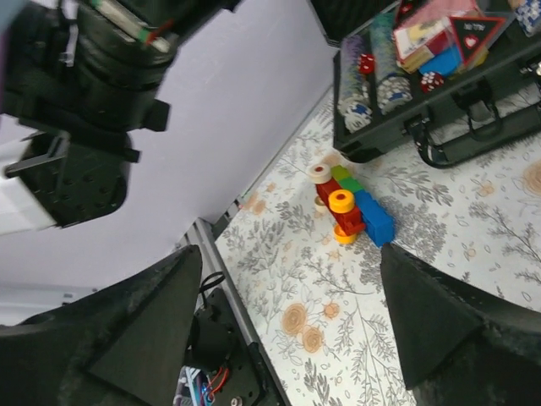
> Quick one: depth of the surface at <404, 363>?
Depth: 11.1 cm.
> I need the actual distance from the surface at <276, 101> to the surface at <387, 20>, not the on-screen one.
My estimate is 26.6 cm.
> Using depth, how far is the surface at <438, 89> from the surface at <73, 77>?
Best guess: 33.3 cm.
